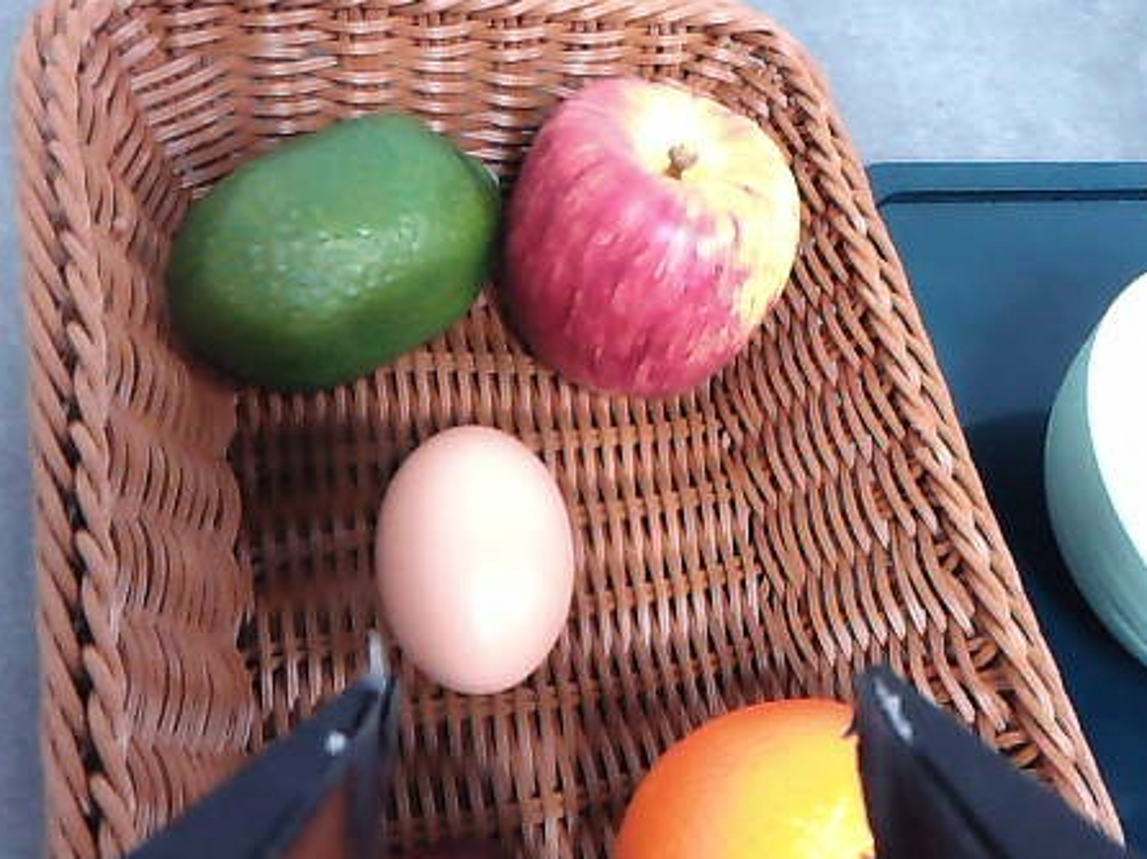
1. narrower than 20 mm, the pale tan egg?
No.
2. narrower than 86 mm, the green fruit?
Yes.
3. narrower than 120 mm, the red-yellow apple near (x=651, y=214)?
Yes.
